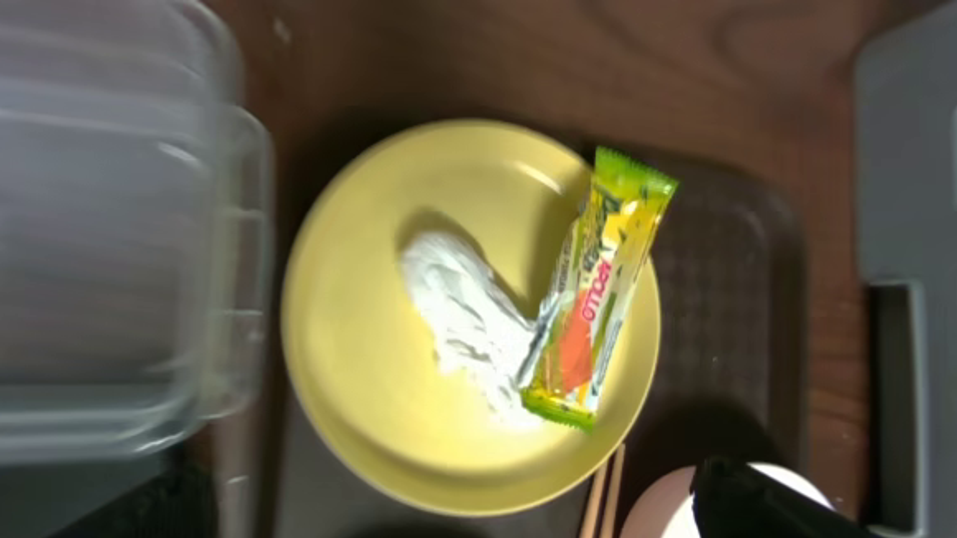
**Question:** Gripper fingertips to the pale yellow plate at (x=474, y=179), straight line: more than 100 millimetres? Return JSON.
**Answer:** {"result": true}

**Question:** Would reaching the green-and-orange snack wrapper require the gripper fingertips to move farther than 100 millimetres in a straight line? Return JSON.
**Answer:** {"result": true}

